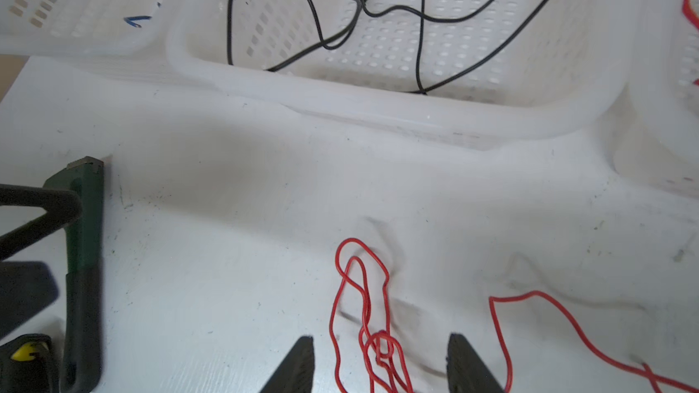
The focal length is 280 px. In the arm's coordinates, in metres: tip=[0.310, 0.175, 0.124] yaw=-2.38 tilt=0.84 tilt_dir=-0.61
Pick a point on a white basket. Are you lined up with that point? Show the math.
White basket: at (583, 27)
Spot straight below the gripper: (411, 324)
Gap right in the image ≈ 0.102 m
Gap up in the image ≈ 0.133 m
Image right, in the arm's axes = (cos(yaw), sin(yaw)) = (cos(-2.38), sin(-2.38)) = (-0.724, -0.690)
Image up, in the arm's axes = (-sin(yaw), cos(yaw)) = (0.690, -0.724)
Move = gap right * image right + gap up * image up = 0.102 * (-0.724, -0.690) + 0.133 * (0.690, -0.724) = (0.018, -0.167) m
Goal = tip + move = (0.310, 0.175) + (0.018, -0.167) = (0.328, 0.008) m
Distance to move = sqrt(0.018^2 + (-0.167)^2) = 0.168 m
Lined up (within 0.02 m)? 0.168 >= 0.02, so no
